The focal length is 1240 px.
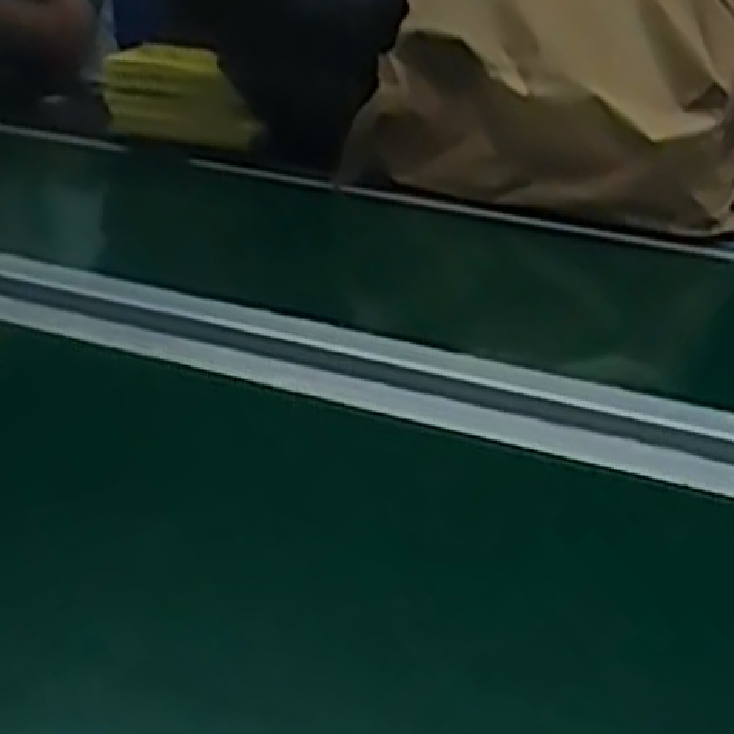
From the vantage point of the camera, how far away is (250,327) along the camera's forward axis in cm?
84.8

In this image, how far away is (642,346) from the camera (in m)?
1.245

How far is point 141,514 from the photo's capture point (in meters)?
1.035

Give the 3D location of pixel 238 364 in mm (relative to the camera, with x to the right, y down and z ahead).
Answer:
(-84, -2, 803)

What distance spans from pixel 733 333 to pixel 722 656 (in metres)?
0.335

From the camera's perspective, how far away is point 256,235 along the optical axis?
4.250 feet

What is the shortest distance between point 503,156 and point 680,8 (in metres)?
0.212

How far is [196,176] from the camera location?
1.294 m

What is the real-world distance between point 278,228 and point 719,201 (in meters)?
0.436

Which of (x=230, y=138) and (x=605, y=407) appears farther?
(x=230, y=138)

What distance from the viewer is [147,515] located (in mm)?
1037

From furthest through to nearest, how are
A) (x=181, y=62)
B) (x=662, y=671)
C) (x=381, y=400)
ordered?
(x=181, y=62) → (x=662, y=671) → (x=381, y=400)

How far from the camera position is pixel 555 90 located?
114.0 centimetres

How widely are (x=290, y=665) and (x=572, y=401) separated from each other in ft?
1.510

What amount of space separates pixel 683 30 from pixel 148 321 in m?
0.596

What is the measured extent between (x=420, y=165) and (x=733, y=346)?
351mm

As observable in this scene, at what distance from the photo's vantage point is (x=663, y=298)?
123.2 centimetres

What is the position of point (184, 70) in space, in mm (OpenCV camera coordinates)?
(-223, -363, 1504)

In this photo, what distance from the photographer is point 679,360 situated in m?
1.237

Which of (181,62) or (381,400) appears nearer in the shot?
(381,400)

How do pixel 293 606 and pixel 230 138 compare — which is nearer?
pixel 293 606

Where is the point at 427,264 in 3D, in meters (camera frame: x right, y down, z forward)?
(0.062, -0.105, 1.279)

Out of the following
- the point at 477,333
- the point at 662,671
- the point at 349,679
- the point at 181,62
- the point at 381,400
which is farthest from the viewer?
the point at 181,62
